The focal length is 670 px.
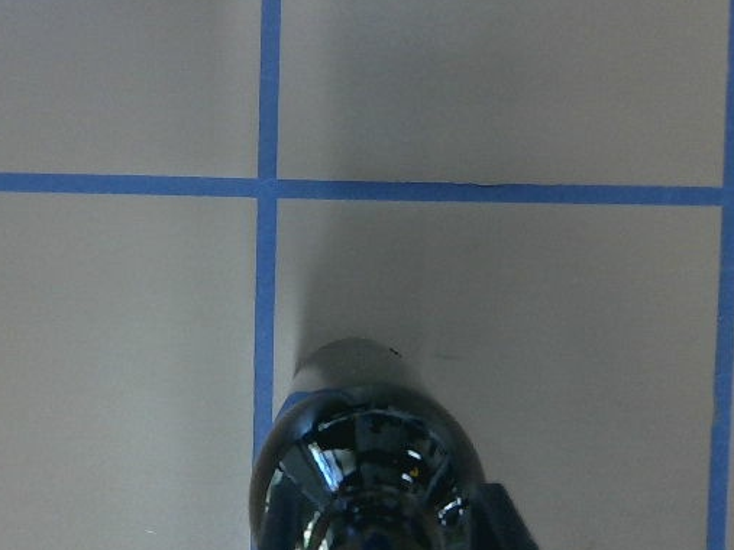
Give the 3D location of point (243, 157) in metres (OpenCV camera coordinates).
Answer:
(-0.064, -0.061, 0.344)

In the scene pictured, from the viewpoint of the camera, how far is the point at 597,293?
0.355 metres

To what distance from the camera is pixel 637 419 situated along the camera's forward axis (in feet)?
1.175

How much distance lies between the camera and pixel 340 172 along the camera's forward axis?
347mm

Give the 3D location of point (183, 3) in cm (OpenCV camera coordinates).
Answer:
(-9.4, -13.9, 34.1)

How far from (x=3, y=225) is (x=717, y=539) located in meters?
0.410

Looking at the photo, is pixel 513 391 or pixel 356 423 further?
pixel 513 391

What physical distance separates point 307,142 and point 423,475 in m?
0.211

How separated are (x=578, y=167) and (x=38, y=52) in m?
0.285

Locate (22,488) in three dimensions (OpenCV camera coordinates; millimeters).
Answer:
(-182, 113, 344)

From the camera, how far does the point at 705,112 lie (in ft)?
1.164

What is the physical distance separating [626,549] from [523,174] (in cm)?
20.6

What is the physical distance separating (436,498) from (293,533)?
5.6cm

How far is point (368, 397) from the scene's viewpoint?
0.194 meters

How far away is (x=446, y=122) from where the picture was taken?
0.349 m

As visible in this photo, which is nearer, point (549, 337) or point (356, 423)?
point (356, 423)

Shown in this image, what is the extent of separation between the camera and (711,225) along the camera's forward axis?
0.357 metres

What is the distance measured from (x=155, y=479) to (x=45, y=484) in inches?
2.29

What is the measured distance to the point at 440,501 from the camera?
0.180 m

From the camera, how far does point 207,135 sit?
343 mm

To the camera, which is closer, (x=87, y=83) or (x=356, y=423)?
(x=356, y=423)
